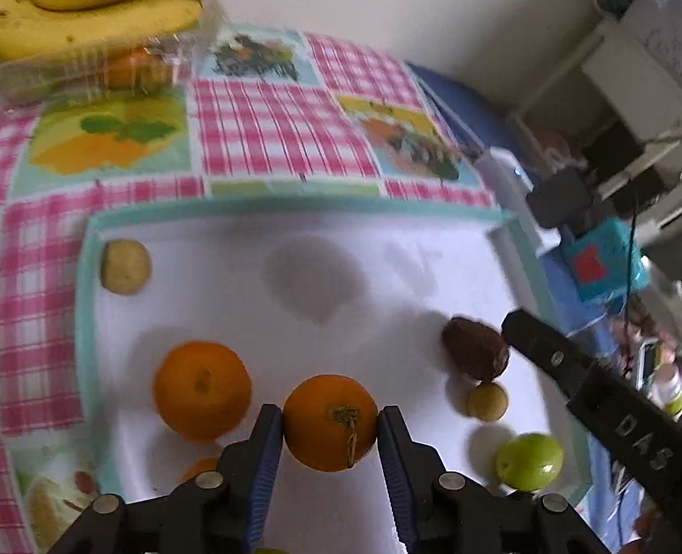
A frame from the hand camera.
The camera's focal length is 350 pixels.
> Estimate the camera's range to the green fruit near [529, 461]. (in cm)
That's 16.5 centimeters.
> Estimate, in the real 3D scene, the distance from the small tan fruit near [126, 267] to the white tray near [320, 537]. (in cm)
Looks like 15.2 centimeters.
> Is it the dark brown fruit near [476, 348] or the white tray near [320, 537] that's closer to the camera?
The white tray is closest.
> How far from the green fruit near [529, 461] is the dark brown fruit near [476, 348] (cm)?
Best guess: 7.8 centimeters.
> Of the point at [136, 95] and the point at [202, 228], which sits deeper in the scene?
It's the point at [136, 95].
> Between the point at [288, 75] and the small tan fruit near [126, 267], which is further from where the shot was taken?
The point at [288, 75] is farther.
